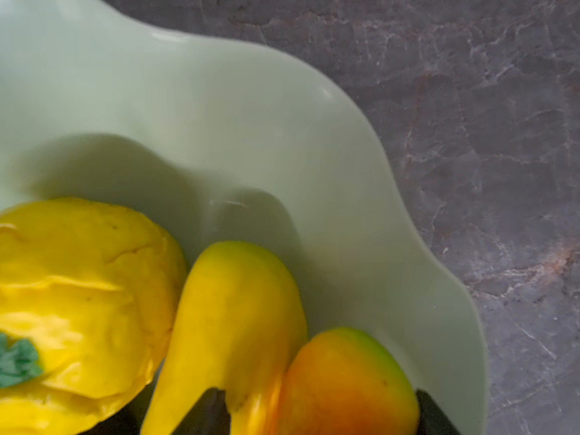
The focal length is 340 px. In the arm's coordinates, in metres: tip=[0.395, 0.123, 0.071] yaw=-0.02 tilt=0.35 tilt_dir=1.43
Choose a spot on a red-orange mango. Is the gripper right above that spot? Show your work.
Red-orange mango: pixel (343, 407)
Where the gripper would land: (320, 403)
Error right in the picture: about 0.005 m
Error up in the picture: about 0.006 m
Picture right, in the arm's axes = (cos(yaw), sin(yaw)) = (cos(-0.02), sin(-0.02)) = (1.000, -0.020)
Picture up, in the arm's axes = (-sin(yaw), cos(yaw)) = (0.020, 1.000)
Move = error right * picture right + error up * picture up = 0.005 * (1.000, -0.020) + 0.006 * (0.020, 1.000) = (0.005, 0.006) m
Goal = tip + move = (0.395, 0.123) + (0.005, 0.006) = (0.400, 0.129) m
Distance to move = sqrt(0.005^2 + 0.006^2) = 0.008 m
Lined up (within 0.02 m)? 0.008 < 0.02, so yes
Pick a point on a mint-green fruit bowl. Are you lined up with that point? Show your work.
Mint-green fruit bowl: pixel (168, 81)
Where the gripper would land: (320, 403)
Error right in the picture: about -0.041 m
Error up in the picture: about 0.081 m
Picture right, in the arm's axes = (cos(yaw), sin(yaw)) = (cos(-0.02), sin(-0.02)) = (1.000, -0.020)
Picture up, in the arm's axes = (-sin(yaw), cos(yaw)) = (0.020, 1.000)
Move = error right * picture right + error up * picture up = -0.041 * (1.000, -0.020) + 0.081 * (0.020, 1.000) = (-0.039, 0.082) m
Goal = tip + move = (0.395, 0.123) + (-0.039, 0.082) = (0.356, 0.205) m
Distance to move = sqrt((-0.039)^2 + 0.082^2) = 0.091 m
Lined up (within 0.02 m)? 0.091 >= 0.02, so no
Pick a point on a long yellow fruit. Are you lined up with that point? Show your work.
Long yellow fruit: pixel (236, 318)
Where the gripper would land: (320, 403)
Error right in the picture: about -0.024 m
Error up in the picture: about 0.020 m
Picture right, in the arm's axes = (cos(yaw), sin(yaw)) = (cos(-0.02), sin(-0.02)) = (1.000, -0.020)
Picture up, in the arm's axes = (-sin(yaw), cos(yaw)) = (0.020, 1.000)
Move = error right * picture right + error up * picture up = -0.024 * (1.000, -0.020) + 0.020 * (0.020, 1.000) = (-0.024, 0.020) m
Goal = tip + move = (0.395, 0.123) + (-0.024, 0.020) = (0.371, 0.143) m
Distance to move = sqrt((-0.024)^2 + 0.020^2) = 0.031 m
Lined up (within 0.02 m)? 0.031 >= 0.02, so no
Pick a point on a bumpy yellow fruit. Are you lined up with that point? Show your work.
Bumpy yellow fruit: pixel (46, 318)
Where the gripper would land: (320, 403)
Error right in the picture: about -0.069 m
Error up in the picture: about 0.026 m
Picture right, in the arm's axes = (cos(yaw), sin(yaw)) = (cos(-0.02), sin(-0.02)) = (1.000, -0.020)
Picture up, in the arm's axes = (-sin(yaw), cos(yaw)) = (0.020, 1.000)
Move = error right * picture right + error up * picture up = -0.069 * (1.000, -0.020) + 0.026 * (0.020, 1.000) = (-0.068, 0.027) m
Goal = tip + move = (0.395, 0.123) + (-0.068, 0.027) = (0.327, 0.150) m
Distance to move = sqrt((-0.068)^2 + 0.027^2) = 0.073 m
Lined up (within 0.02 m)? 0.073 >= 0.02, so no
